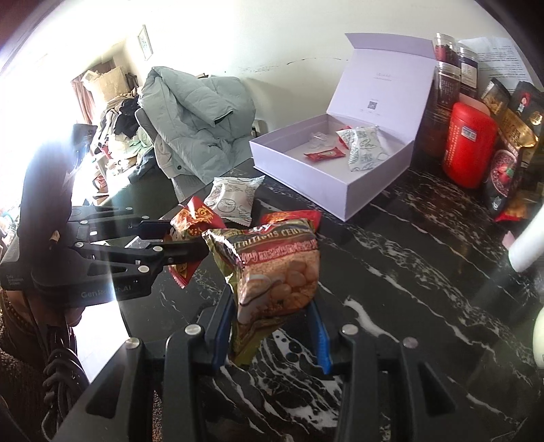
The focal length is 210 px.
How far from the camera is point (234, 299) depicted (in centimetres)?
9.9

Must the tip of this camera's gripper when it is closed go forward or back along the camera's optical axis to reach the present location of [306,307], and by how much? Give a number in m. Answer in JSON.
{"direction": "back", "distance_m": 0.030}

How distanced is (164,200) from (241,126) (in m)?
0.534

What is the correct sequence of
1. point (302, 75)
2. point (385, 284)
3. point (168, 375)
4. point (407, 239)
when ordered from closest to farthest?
point (168, 375)
point (385, 284)
point (407, 239)
point (302, 75)

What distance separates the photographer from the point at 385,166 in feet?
0.852

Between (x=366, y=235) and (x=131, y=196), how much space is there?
1.039 m

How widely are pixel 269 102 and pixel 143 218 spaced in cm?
85.8

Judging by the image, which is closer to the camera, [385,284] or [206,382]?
[206,382]

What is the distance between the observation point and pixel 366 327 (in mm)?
173

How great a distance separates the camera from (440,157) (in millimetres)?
312

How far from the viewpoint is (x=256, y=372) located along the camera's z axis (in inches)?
6.45

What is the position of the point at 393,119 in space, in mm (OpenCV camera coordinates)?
(242, -227, 312)

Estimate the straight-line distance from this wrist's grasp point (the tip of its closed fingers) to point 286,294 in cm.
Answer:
3.5

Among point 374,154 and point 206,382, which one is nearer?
point 206,382

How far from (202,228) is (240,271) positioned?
0.083 m

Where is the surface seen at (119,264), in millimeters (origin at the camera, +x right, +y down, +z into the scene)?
(-92, 18, 103)

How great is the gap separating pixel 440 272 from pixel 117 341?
1.397 ft

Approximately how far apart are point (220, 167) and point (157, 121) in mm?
330

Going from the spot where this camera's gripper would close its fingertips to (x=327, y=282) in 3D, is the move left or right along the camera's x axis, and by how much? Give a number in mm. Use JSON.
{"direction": "right", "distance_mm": 61}

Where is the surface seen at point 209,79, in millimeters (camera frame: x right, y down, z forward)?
(-288, -740, 757)

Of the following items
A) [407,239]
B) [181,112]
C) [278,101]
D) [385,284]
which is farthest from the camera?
[278,101]

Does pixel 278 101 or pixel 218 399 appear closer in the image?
pixel 218 399

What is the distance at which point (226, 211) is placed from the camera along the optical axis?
275mm

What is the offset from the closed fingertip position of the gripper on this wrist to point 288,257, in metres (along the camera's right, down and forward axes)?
(0.008, -0.026, -0.029)

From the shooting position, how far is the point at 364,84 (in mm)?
342

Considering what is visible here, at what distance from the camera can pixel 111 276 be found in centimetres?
9.2

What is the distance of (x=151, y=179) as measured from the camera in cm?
88.9
